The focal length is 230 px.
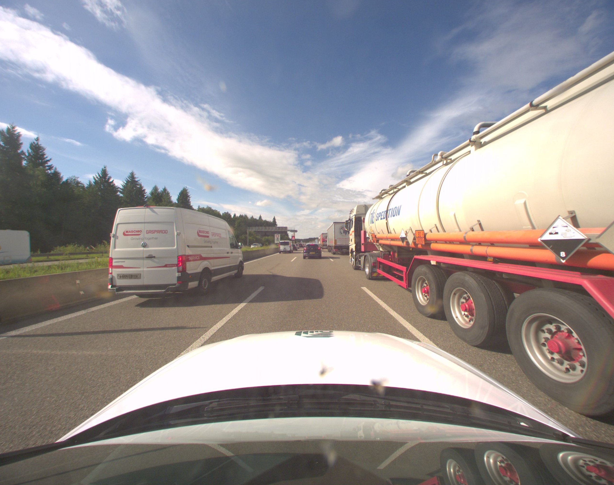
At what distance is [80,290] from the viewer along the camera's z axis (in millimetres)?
6792

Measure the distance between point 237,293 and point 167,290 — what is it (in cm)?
212

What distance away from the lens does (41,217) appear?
50077 mm

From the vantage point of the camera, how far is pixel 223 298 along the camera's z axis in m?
6.56

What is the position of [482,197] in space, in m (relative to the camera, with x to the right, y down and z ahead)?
(2.50, -0.63, 3.26)

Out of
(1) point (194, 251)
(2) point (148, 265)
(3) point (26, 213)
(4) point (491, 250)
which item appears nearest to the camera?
(4) point (491, 250)

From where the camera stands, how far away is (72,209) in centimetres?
5819

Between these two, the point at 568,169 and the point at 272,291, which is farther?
the point at 272,291

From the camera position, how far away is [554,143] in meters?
2.34

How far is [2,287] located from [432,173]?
382 inches

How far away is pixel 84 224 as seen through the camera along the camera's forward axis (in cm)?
6180

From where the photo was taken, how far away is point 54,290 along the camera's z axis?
619cm

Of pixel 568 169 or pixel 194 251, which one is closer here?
pixel 568 169

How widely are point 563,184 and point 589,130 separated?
471 millimetres

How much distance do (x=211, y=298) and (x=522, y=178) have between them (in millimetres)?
6973

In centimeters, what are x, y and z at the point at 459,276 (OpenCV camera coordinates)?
(235, 52, 356)

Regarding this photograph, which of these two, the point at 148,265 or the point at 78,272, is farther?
the point at 78,272

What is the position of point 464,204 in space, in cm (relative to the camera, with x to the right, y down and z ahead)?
(251, -60, 368)

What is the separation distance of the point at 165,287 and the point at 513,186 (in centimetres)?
662

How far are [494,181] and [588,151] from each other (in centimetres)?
103

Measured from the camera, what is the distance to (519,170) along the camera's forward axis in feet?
8.80

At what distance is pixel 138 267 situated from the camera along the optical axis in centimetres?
556

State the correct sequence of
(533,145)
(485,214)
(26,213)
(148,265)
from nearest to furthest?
(533,145) → (485,214) → (148,265) → (26,213)
